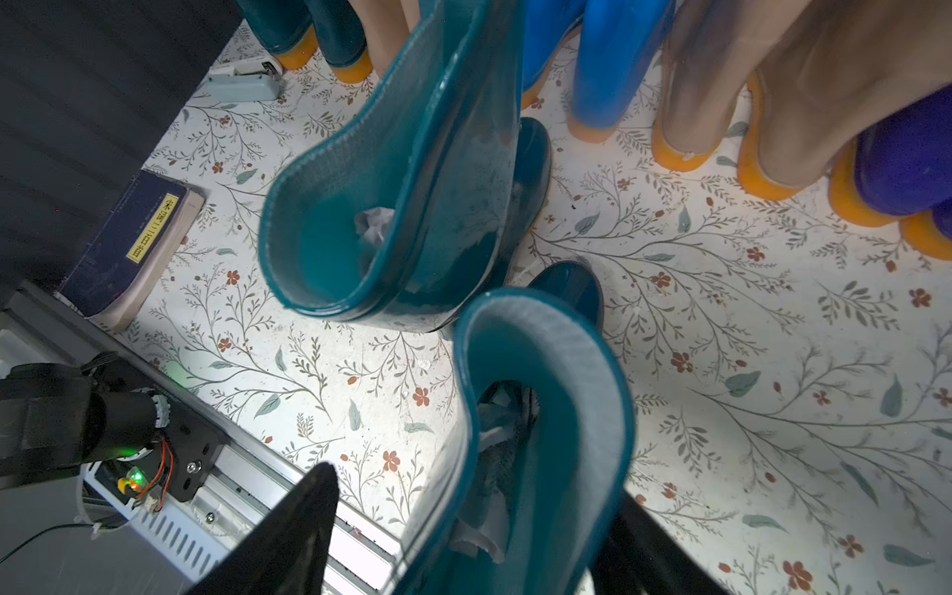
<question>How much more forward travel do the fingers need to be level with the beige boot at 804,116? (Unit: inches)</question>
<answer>I'd say 10 in.</answer>
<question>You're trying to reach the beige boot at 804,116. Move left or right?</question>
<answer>Right, as far as I can tell.</answer>
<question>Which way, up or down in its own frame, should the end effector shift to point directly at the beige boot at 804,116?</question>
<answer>Move up.</answer>
